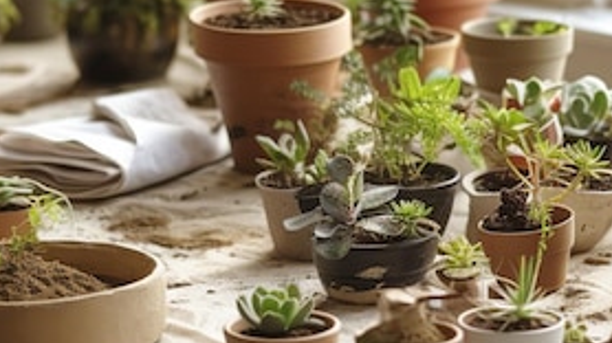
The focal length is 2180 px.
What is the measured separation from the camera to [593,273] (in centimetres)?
274

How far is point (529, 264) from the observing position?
2606 millimetres

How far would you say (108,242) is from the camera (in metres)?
2.65

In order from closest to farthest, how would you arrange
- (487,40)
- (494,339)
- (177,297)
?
(494,339)
(177,297)
(487,40)

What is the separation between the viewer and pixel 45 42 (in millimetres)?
4214

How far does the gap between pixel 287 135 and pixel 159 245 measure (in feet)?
0.81

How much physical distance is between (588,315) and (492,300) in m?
0.13

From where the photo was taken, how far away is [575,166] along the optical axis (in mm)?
2861

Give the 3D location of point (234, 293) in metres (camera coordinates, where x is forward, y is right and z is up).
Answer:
(2.72, -0.09, -0.15)

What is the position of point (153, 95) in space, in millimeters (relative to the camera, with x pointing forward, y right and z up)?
(3401, -238, 118)

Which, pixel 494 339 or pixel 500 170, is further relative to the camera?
pixel 500 170

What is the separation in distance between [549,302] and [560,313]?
4cm

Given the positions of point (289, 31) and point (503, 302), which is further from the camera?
point (289, 31)

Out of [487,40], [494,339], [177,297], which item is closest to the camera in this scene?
[494,339]

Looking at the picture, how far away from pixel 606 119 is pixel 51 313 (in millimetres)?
971

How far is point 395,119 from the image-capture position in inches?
112

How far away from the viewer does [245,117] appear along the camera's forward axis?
323cm

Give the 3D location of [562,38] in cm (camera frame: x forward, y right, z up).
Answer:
(326, 38, 20)

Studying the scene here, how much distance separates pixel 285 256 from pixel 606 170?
43cm

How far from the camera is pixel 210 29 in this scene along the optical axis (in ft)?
10.5

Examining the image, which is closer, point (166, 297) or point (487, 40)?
point (166, 297)

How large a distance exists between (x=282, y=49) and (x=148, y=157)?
255 millimetres

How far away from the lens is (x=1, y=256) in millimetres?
2581
